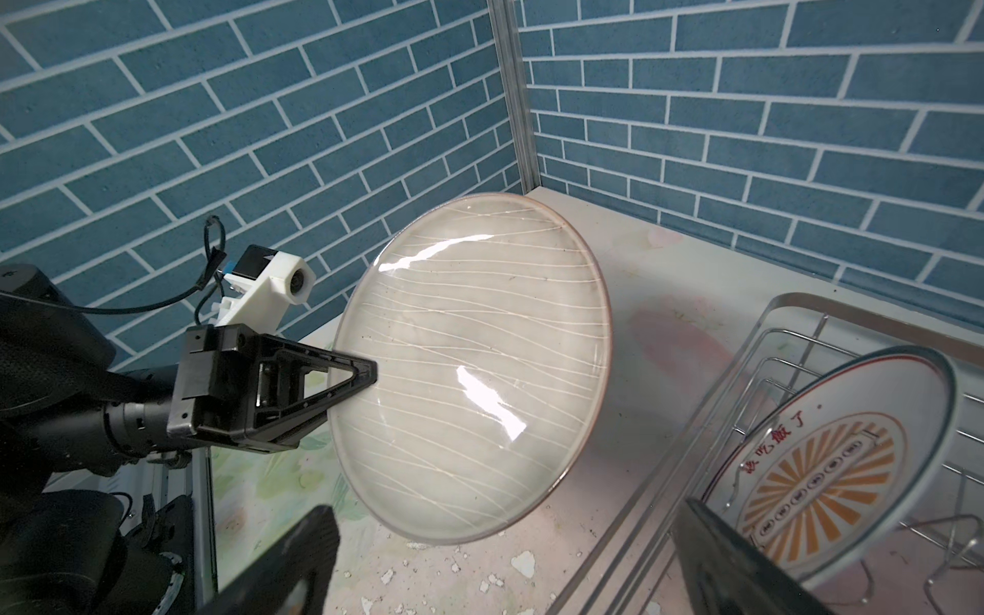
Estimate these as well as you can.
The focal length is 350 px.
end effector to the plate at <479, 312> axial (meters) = 0.14
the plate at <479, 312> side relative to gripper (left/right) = left
